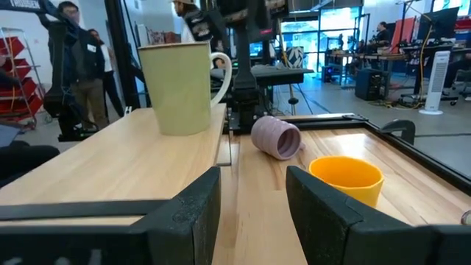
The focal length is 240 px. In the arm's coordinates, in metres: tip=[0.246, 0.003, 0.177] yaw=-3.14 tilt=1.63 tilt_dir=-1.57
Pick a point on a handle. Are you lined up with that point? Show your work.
Handle: pixel (219, 55)
Going straight down, the gripper lands at: (258, 261)
Offset right in the picture ≈ -0.031 m
Offset up in the picture ≈ 0.264 m
Picture right, in the arm's axes = (cos(yaw), sin(yaw)) = (cos(-3.14), sin(-3.14)) = (-1.000, -0.002)
Picture up, in the arm's axes = (-sin(yaw), cos(yaw)) = (0.002, -1.000)
Move = offset right · picture right + offset up · picture up = -0.031 · (-1.000, -0.002) + 0.264 · (0.002, -1.000) = (0.032, -0.264) m
New position = tip + move = (0.246, 0.003) + (0.032, -0.264) = (0.278, -0.261) m
Distance to move = √(0.032² + (-0.264)²) = 0.266 m
Lined up (within 0.02 m)? 0.266 ≥ 0.02, so no
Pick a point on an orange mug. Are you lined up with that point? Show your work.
Orange mug: pixel (346, 172)
Going straight down, the gripper lands at: (258, 261)
Offset right in the picture ≈ 0.147 m
Offset up in the picture ≈ 0.218 m
Picture right, in the arm's axes = (cos(yaw), sin(yaw)) = (cos(-3.14), sin(-3.14)) = (-1.000, -0.002)
Picture up, in the arm's axes = (-sin(yaw), cos(yaw)) = (0.002, -1.000)
Move = offset right · picture right + offset up · picture up = 0.147 · (-1.000, -0.002) + 0.218 · (0.002, -1.000) = (-0.147, -0.218) m
New position = tip + move = (0.246, 0.003) + (-0.147, -0.218) = (0.099, -0.215) m
Distance to move = √((-0.147)² + (-0.218)²) = 0.263 m
Lined up (within 0.02 m)? 0.263 ≥ 0.02, so no
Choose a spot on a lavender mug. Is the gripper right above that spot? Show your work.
Lavender mug: pixel (275, 135)
Going straight down, the gripper lands at: (258, 261)
Offset right in the picture ≈ 0.075 m
Offset up in the picture ≈ 0.414 m
Picture right, in the arm's axes = (cos(yaw), sin(yaw)) = (cos(-3.14), sin(-3.14)) = (-1.000, -0.002)
Picture up, in the arm's axes = (-sin(yaw), cos(yaw)) = (0.002, -1.000)
Move = offset right · picture right + offset up · picture up = 0.075 · (-1.000, -0.002) + 0.414 · (0.002, -1.000) = (-0.074, -0.414) m
New position = tip + move = (0.246, 0.003) + (-0.074, -0.414) = (0.172, -0.411) m
Distance to move = √((-0.074)² + (-0.414)²) = 0.421 m
Lined up (within 0.02 m)? 0.421 ≥ 0.02, so no
